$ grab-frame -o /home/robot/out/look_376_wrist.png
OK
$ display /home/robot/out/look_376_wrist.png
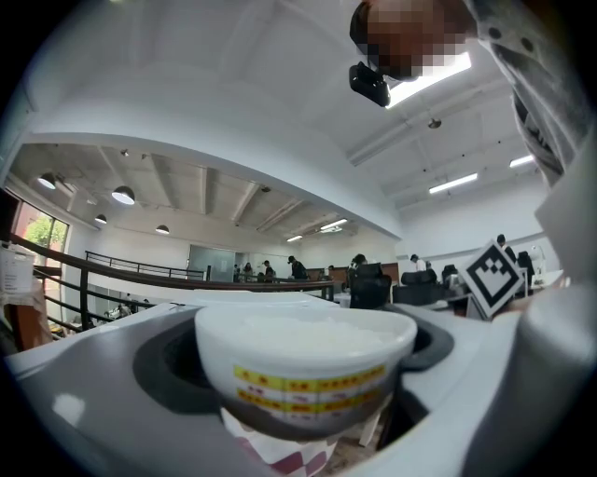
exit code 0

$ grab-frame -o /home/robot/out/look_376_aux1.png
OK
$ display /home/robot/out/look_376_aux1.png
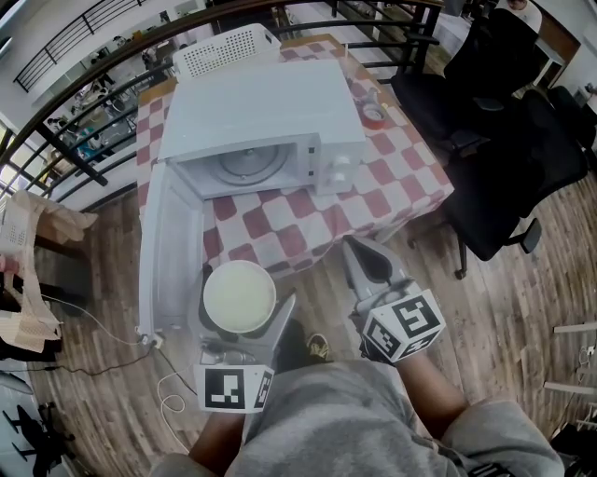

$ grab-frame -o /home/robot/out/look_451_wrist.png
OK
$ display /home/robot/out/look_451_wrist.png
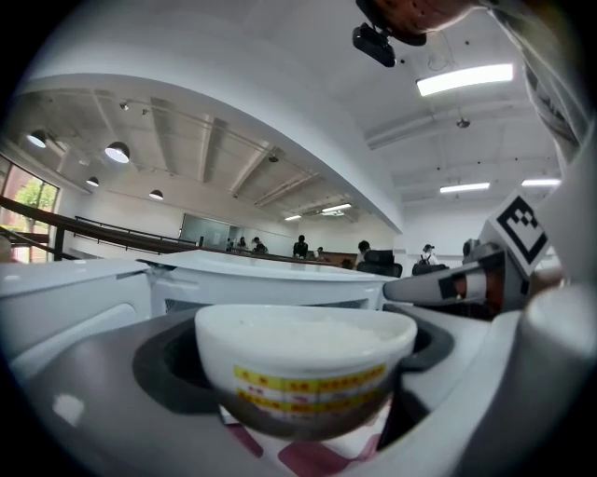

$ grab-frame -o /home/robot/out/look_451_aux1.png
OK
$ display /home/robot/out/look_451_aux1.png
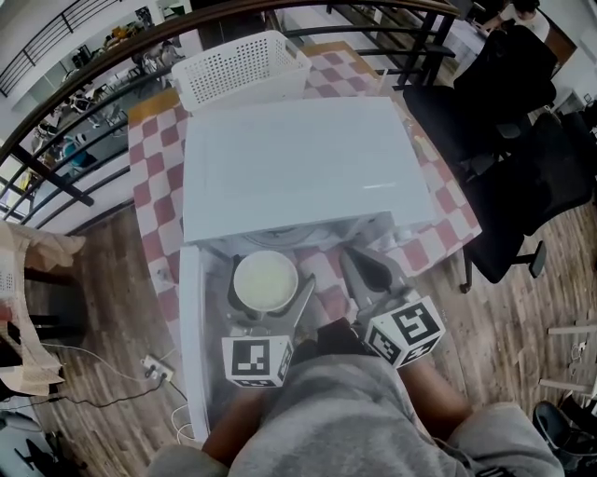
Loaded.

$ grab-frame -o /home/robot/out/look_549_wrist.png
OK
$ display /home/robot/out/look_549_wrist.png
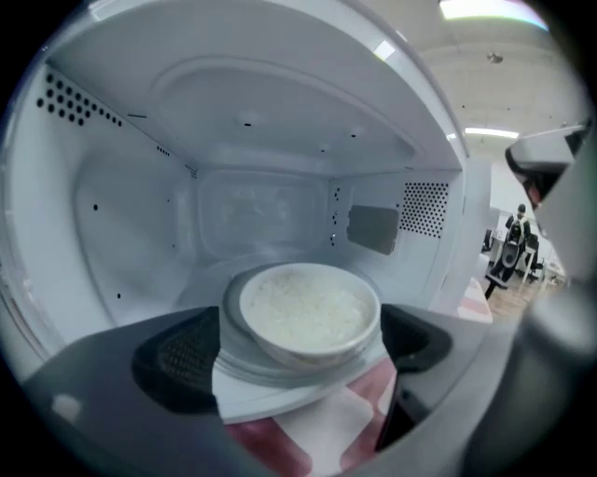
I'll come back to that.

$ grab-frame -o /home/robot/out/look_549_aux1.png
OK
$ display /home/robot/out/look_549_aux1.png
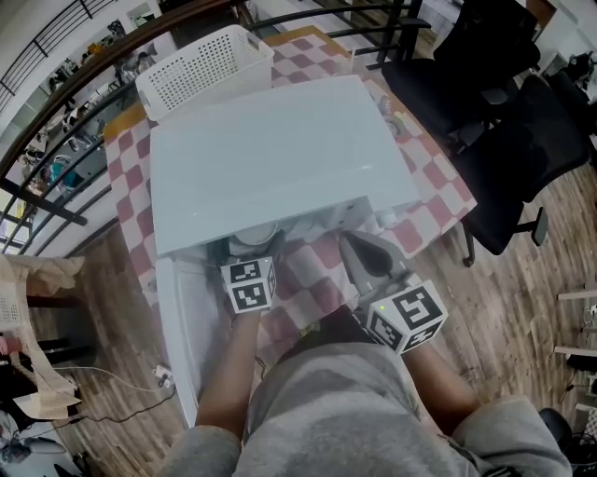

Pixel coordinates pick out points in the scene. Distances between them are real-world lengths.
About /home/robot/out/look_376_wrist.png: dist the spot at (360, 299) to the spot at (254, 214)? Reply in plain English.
497 cm or so.
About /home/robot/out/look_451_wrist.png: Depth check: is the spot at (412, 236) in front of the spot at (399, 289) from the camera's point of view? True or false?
False
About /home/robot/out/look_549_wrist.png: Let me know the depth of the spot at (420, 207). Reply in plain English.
It's 14 cm away.
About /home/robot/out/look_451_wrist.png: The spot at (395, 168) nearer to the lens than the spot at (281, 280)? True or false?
False
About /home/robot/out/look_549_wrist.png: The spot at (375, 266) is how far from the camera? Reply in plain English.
Approximately 21 cm.
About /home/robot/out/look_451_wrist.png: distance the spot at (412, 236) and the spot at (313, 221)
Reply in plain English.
366 cm or so.
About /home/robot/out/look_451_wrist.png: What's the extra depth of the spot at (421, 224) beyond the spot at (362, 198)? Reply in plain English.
139 cm farther.
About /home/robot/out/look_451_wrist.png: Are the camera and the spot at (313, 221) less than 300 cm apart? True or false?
False
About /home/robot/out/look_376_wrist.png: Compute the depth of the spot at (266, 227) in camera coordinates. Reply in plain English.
I'd estimate 555 cm.
